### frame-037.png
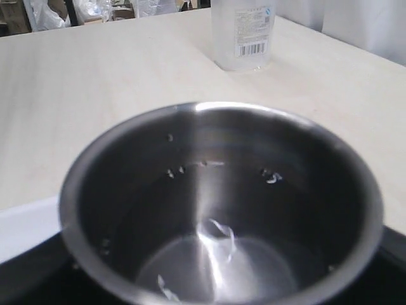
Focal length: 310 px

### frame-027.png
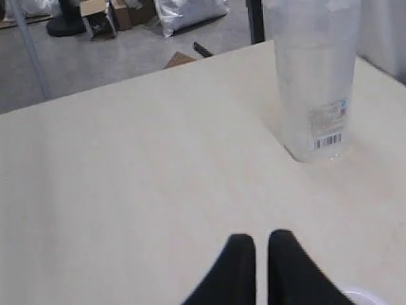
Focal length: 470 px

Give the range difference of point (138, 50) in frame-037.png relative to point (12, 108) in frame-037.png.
approx. 5 inches
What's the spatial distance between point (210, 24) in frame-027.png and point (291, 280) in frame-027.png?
approx. 127 inches
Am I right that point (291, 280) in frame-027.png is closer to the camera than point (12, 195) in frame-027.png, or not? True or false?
true
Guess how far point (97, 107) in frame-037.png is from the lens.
approx. 13 inches
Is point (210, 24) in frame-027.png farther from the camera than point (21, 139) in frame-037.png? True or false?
true
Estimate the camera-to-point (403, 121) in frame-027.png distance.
approx. 20 inches
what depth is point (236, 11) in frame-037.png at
approx. 13 inches
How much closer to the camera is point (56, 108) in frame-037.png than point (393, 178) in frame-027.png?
5 inches
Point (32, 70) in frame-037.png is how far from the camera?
approx. 16 inches
